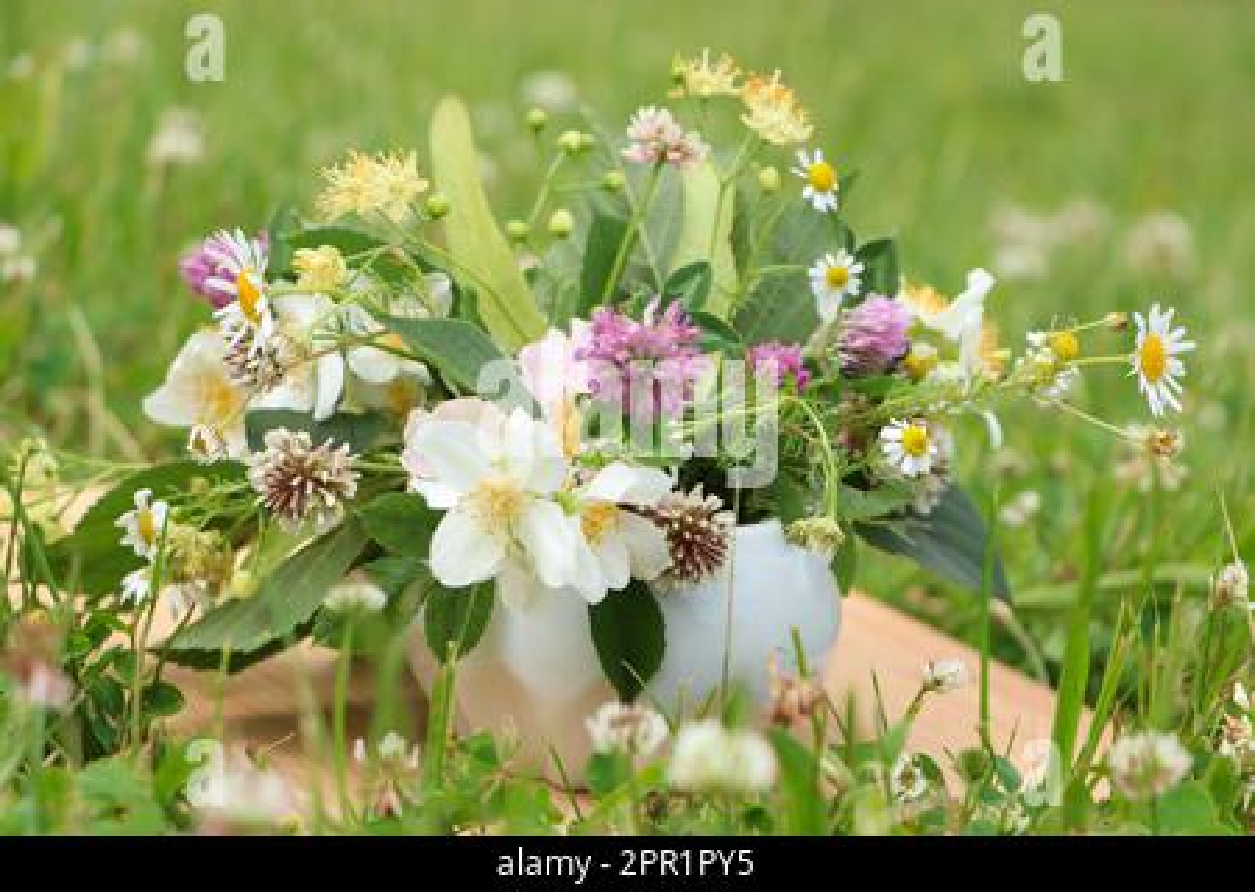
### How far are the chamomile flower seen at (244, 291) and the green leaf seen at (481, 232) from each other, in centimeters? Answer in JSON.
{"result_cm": 7.8}

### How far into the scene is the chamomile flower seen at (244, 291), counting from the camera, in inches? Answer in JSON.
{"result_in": 27.2}

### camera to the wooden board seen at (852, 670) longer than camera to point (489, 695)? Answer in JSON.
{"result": true}

